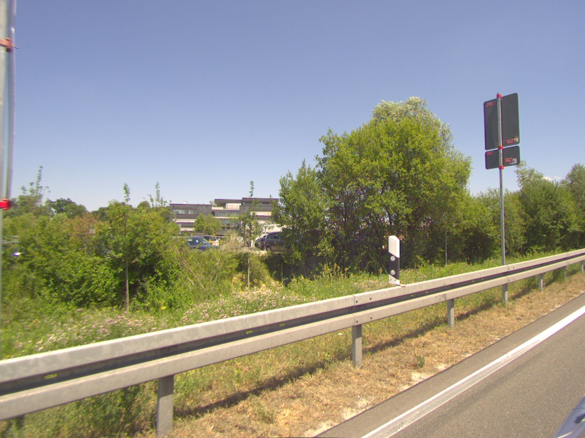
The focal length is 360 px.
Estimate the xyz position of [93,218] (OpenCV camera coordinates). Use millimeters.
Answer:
(-7234, -13, 13474)

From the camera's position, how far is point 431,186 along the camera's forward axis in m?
19.2

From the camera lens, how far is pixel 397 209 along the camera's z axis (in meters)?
18.3

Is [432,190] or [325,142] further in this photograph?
[432,190]

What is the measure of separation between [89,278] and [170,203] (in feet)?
60.7

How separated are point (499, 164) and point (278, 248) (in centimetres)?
1269

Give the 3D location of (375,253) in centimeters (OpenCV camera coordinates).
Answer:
(490, 198, 2126)

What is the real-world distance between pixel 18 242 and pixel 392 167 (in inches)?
639

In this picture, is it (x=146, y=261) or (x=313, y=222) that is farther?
(x=313, y=222)

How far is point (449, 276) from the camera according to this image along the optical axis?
8503mm

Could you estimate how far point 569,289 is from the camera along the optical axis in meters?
7.64

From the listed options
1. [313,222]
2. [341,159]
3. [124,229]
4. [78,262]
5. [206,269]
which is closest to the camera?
[78,262]

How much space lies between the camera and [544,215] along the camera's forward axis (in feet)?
112

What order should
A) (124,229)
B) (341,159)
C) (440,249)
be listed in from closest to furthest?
(124,229) < (341,159) < (440,249)

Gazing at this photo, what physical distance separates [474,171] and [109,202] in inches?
785

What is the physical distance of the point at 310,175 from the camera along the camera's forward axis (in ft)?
61.4

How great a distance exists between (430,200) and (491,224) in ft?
28.6

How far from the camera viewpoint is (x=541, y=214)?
34.2 metres

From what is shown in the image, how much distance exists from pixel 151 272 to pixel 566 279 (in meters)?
13.8

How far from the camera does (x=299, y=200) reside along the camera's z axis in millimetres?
17094

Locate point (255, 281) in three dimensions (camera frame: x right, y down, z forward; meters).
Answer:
(-1.76, 2.89, 17.47)

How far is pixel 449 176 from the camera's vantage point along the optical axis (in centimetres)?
1881
